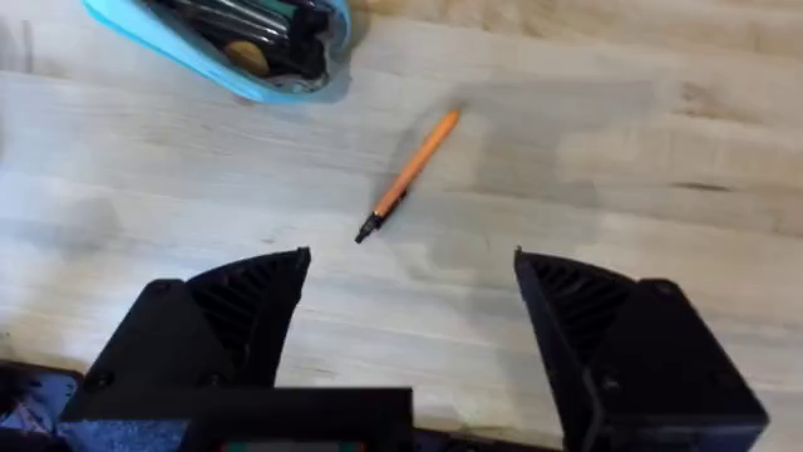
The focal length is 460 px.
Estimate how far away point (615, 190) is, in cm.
40.3
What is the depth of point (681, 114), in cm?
38.7
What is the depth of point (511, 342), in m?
0.436
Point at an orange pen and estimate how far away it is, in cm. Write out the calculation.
Pixel: (408, 175)
Edge pixels: (360, 243), (454, 111)
Size in pixels = √((454 - 360)² + (243 - 111)²) = 162 px
True size ≈ 14.3 cm
Depth = focal length × true size / size in pixels = 460 × 14.3 / 162 = 40.6 cm
